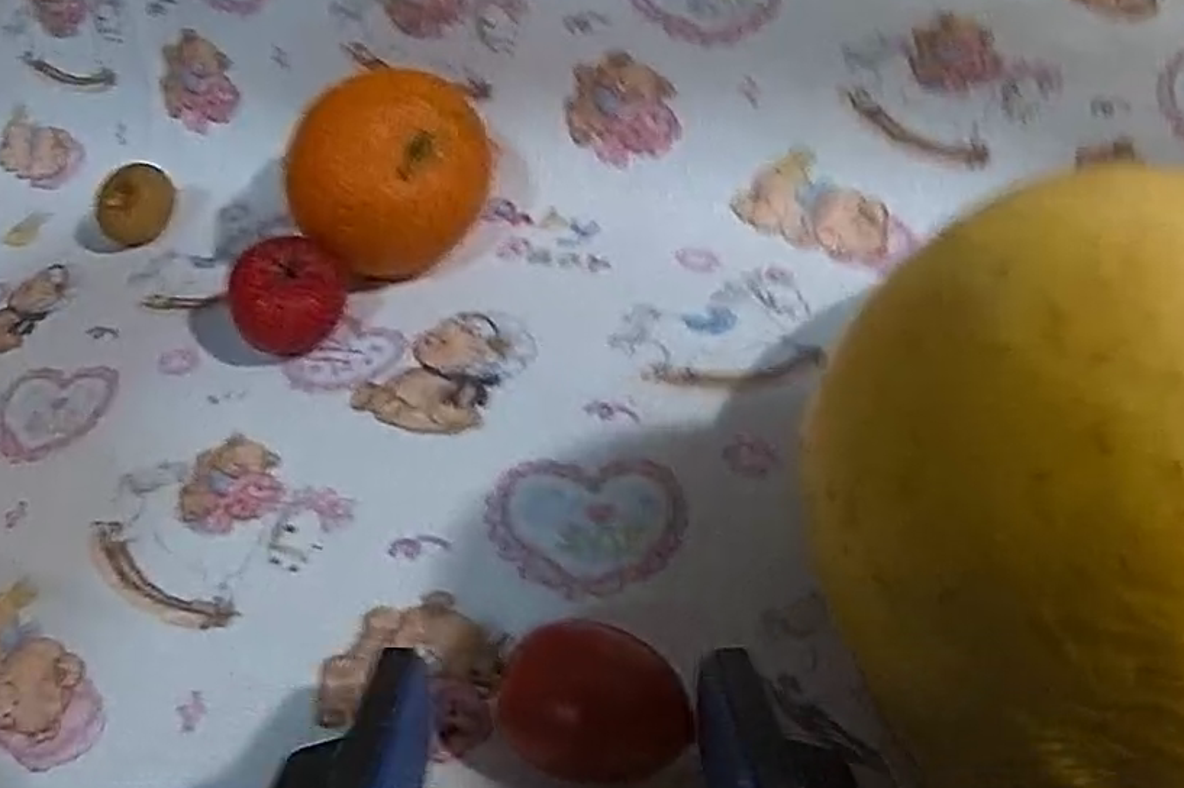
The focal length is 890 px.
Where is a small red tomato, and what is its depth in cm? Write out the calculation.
Pixel: (592, 700)
Endpoints: (592, 620), (592, 785)
Size in pixels = 785 - 620 = 165 px
Real size: about 2.4 cm
Distance = focal length * real size / size in pixels = 890 * 2.4 / 165 = 12.9 cm
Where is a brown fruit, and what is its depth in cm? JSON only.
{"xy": [132, 202], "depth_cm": 22.0}
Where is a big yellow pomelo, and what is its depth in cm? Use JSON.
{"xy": [1125, 519], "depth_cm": 6.4}
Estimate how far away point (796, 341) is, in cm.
19.3
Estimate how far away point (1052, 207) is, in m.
0.08
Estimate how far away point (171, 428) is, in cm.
18.3
